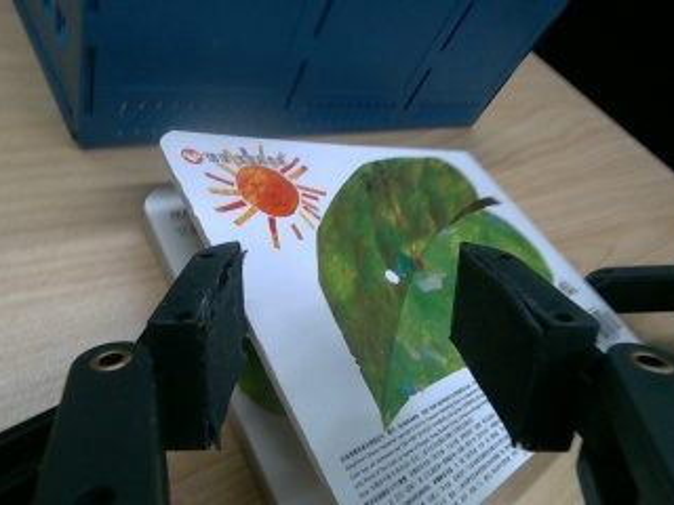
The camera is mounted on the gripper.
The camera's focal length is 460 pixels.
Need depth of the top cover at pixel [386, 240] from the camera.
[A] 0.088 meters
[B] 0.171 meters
B
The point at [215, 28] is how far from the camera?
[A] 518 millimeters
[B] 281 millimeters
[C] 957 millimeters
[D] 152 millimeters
D
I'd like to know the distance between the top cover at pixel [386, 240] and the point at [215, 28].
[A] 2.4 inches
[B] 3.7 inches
B
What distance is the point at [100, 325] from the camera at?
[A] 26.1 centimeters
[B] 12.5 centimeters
B
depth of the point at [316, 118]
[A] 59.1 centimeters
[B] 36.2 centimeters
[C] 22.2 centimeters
C
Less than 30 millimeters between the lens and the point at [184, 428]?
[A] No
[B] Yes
A
